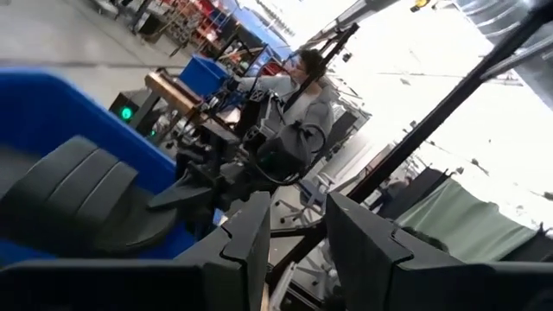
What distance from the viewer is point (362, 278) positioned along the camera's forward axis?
0.073m

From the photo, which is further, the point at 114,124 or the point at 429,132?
the point at 429,132

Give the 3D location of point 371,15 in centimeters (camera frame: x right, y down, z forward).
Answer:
(90.3, -137.9, 268.4)

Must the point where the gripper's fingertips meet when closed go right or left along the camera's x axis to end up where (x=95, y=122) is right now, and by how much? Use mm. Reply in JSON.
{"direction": "left", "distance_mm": 373}

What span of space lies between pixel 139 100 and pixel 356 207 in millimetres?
2327

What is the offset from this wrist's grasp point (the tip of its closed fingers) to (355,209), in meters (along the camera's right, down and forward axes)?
(0.014, -0.003, -0.022)

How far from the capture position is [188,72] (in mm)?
1988

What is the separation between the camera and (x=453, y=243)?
2.638 metres

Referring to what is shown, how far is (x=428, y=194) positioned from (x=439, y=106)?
274.1 cm

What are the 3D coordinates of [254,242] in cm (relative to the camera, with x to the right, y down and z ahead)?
(-0.6, 2.1, 7.0)

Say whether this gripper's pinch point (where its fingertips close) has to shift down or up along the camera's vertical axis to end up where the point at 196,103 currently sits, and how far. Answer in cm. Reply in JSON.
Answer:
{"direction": "up", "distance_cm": 37.3}

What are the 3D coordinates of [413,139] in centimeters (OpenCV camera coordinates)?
(35.5, -4.9, 73.4)

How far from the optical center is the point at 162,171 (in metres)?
0.579

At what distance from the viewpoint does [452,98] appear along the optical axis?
70.2 cm

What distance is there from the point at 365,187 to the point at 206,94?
4.975 ft

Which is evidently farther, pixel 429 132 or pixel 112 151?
pixel 429 132

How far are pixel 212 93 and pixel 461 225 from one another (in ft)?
8.647

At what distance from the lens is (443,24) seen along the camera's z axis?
3087 millimetres

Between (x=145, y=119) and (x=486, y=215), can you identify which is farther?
(x=486, y=215)

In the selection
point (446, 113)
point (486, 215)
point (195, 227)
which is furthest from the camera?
point (486, 215)

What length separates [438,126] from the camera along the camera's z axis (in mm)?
719

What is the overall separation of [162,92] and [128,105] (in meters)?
0.548

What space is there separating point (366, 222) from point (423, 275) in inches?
1.15

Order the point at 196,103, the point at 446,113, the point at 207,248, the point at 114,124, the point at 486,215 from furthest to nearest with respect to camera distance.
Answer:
1. the point at 486,215
2. the point at 196,103
3. the point at 446,113
4. the point at 114,124
5. the point at 207,248

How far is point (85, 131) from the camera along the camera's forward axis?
0.555 metres

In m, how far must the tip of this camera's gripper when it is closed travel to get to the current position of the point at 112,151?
0.576

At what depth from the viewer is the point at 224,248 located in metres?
0.063
